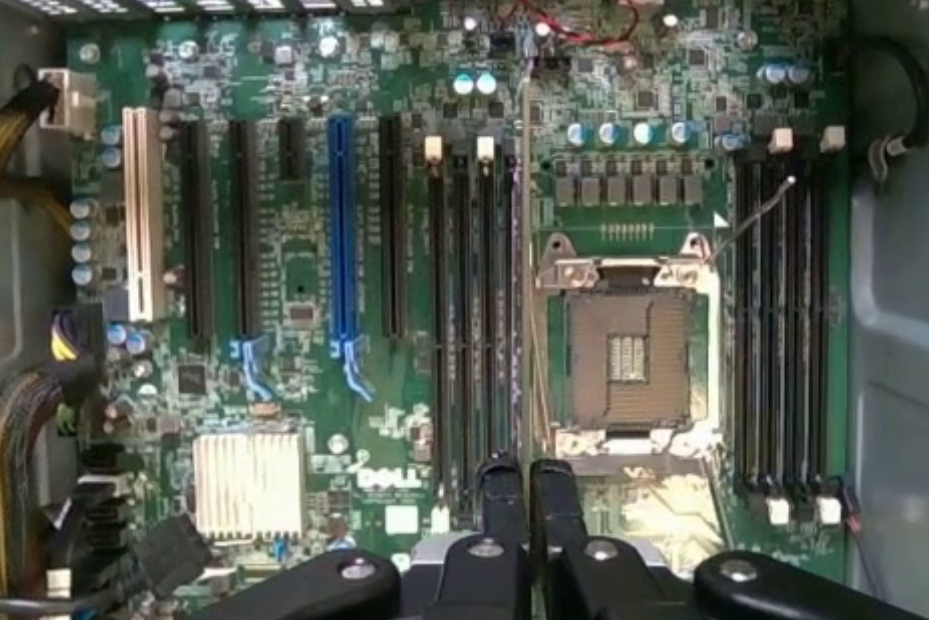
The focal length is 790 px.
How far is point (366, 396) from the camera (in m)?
0.32
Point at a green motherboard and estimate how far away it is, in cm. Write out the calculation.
Location: (444, 223)
Edge pixels: (106, 324), (844, 267)
Size in pixels = √((844 - 106)² + (324 - 267)²) = 740 px
Real size ≈ 30.8 cm
Distance from the camera = focal length × real size / size in pixels = 790 × 30.8 / 740 = 32.9 cm
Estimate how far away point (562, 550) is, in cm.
11.5
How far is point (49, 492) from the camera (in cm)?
32.8
